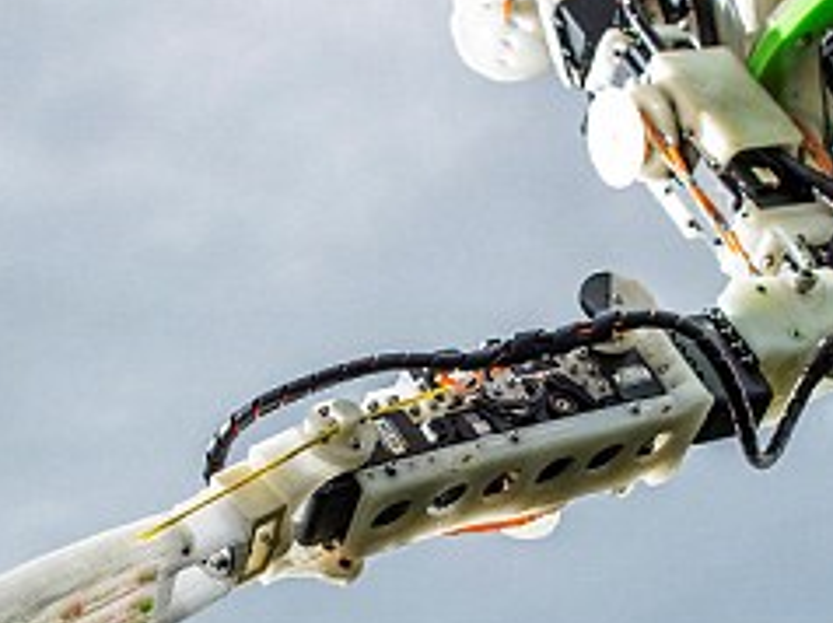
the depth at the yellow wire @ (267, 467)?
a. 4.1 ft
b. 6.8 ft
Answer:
a
